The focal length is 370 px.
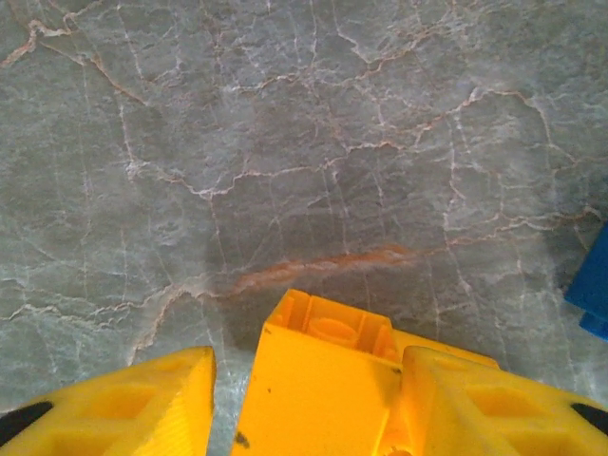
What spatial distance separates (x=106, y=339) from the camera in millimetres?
123

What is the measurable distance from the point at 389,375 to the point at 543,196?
0.219 feet

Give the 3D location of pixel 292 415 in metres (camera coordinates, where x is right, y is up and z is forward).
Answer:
(-0.003, -0.042, 0.081)

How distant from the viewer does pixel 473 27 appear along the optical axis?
0.100m

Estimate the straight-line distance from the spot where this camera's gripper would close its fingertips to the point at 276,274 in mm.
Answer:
30

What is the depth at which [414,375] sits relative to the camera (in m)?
0.083

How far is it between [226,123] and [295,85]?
24mm

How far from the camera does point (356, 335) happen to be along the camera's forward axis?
8.8cm

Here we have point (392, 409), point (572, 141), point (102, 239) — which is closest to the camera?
point (392, 409)

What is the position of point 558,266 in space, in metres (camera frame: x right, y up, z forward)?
(0.070, -0.012, 0.103)

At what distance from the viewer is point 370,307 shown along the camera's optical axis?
0.362 feet

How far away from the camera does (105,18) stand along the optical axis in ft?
0.373

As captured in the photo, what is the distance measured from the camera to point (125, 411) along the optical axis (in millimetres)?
72

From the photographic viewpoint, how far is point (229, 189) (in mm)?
113

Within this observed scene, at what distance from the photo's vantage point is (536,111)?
0.100m

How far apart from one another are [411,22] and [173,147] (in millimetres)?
78

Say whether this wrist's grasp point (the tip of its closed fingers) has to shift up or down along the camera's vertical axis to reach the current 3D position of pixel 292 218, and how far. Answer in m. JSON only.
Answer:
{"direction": "up", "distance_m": 0.037}

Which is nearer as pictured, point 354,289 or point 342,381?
point 342,381

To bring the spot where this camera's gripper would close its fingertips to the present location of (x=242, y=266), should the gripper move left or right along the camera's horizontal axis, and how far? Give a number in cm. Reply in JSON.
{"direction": "left", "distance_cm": 2.0}

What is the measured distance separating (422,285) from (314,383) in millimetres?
46

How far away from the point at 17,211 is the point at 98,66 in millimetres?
56

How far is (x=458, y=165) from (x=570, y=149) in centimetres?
3.0

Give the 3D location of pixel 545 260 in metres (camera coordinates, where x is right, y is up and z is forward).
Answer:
(0.066, -0.010, 0.103)

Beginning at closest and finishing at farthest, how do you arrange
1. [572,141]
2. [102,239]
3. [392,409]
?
[392,409] → [572,141] → [102,239]

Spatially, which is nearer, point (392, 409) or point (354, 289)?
point (392, 409)

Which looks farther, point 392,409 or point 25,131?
point 25,131

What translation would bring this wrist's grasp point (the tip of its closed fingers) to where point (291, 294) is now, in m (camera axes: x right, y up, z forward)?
(-0.005, 0.015, 0.011)
